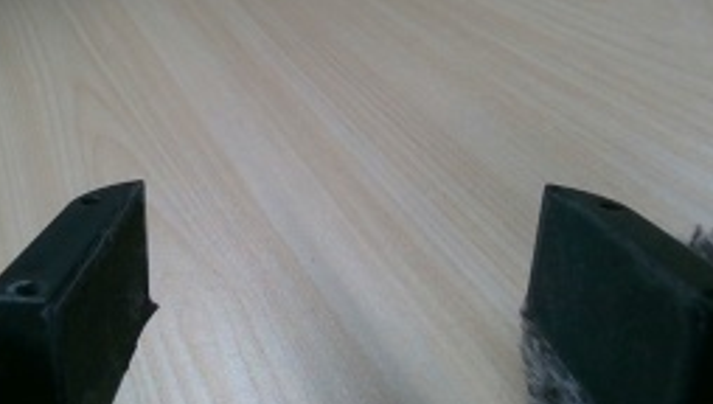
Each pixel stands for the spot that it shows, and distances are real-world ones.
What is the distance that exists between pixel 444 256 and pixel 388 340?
0.087ft

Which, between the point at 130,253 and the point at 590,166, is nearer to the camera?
the point at 130,253

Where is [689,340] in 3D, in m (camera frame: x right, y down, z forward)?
(0.034, 0.014, 0.068)

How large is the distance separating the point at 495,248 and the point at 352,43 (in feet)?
0.322

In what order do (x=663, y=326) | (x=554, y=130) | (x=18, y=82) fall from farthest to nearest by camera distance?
(x=18, y=82)
(x=554, y=130)
(x=663, y=326)

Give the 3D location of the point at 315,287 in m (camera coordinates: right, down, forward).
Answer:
(-0.012, 0.023, 0.168)

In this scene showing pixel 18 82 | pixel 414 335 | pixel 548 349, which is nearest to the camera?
pixel 548 349

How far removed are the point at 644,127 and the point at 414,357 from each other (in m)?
0.086

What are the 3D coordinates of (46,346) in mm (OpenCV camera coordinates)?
(-34, 16, 64)

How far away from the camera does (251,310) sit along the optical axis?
6.65 inches

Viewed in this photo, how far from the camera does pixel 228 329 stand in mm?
167

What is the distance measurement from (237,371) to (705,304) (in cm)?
11.9

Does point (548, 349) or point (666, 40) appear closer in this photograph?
point (548, 349)

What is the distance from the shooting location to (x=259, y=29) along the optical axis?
0.789ft

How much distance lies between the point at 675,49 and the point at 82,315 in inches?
6.81

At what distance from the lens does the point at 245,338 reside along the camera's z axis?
6.48 inches

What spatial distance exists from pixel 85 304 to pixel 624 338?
2.57 inches

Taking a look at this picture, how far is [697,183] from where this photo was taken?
15.6 centimetres

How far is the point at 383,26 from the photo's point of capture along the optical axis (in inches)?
8.68

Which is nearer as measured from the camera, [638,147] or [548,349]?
[548,349]

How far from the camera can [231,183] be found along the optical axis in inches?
7.77

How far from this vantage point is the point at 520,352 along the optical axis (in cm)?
14.4

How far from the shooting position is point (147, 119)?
22.9 centimetres
